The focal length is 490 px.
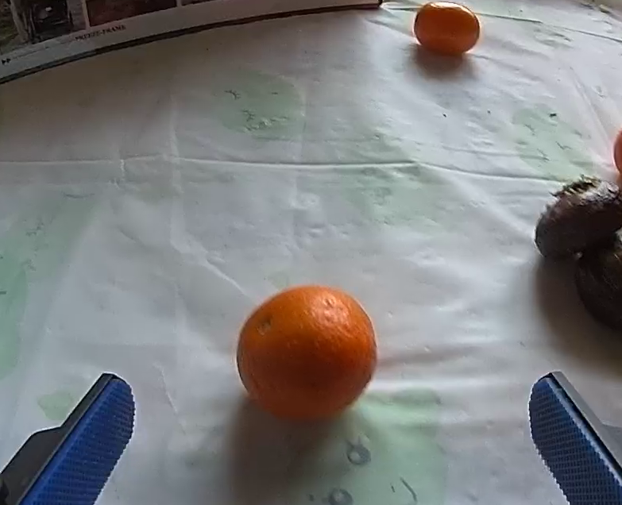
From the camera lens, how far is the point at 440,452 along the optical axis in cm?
13.3

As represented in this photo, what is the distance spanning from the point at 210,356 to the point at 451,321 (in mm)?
82

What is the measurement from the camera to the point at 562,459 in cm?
9.0

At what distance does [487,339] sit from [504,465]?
0.147 feet

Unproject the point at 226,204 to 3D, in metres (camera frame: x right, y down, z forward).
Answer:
(-0.035, -0.020, 0.199)

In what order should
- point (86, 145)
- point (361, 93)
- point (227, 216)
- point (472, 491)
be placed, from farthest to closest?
point (361, 93) > point (86, 145) > point (227, 216) > point (472, 491)

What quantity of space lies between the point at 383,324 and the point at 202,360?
0.061 metres

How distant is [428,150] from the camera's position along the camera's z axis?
8.67 inches

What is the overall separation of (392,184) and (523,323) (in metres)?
0.081

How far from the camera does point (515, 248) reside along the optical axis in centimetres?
18.3

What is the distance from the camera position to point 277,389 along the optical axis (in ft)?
0.410

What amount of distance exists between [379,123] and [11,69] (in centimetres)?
25.8

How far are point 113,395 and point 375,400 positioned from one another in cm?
7.8

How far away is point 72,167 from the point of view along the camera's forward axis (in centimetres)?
21.7

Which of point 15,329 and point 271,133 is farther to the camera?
point 271,133

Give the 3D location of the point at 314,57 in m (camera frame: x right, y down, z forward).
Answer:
(0.001, -0.117, 0.278)

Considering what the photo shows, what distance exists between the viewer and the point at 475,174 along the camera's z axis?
21.1 centimetres

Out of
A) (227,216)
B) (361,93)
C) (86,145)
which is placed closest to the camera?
(227,216)

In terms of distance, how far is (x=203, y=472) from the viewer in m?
0.130

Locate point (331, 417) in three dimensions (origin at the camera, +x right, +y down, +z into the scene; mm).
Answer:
(6, 50, 141)

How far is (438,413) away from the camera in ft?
0.463

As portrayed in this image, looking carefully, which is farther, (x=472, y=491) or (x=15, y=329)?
(x=15, y=329)

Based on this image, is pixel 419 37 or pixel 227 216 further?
pixel 419 37
